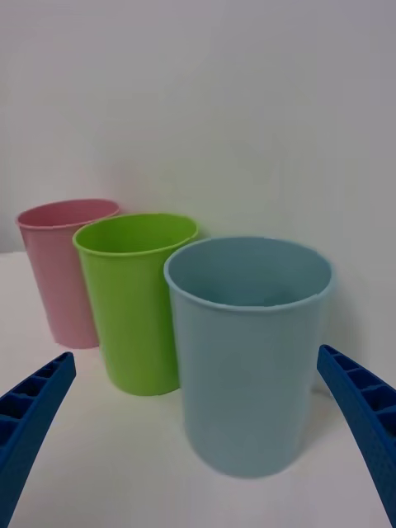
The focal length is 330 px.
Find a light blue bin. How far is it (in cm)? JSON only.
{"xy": [247, 364], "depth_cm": 28.0}
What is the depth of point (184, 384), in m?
0.351
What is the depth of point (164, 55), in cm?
42.1
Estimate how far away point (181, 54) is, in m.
0.405
